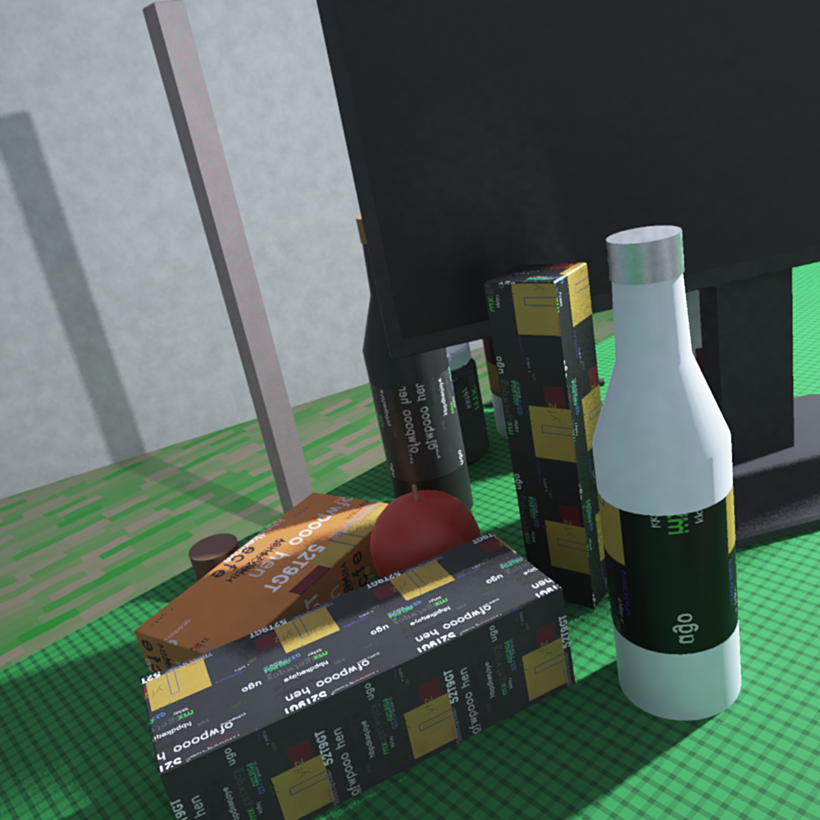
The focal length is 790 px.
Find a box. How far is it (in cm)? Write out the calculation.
Position in the image: (552, 419)
Edge pixels: (534, 264), (570, 601)
Size in the image = √((570 - 534)² + (601 - 264)²) = 339 px
Real size ≈ 20.4 cm
Distance = focal length · real size / size in the image = 790 · 20.4 / 339 = 47.5 cm
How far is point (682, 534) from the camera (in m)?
0.345
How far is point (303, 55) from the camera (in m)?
3.022
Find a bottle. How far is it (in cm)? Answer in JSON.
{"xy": [665, 494], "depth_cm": 33.9}
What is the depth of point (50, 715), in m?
0.478
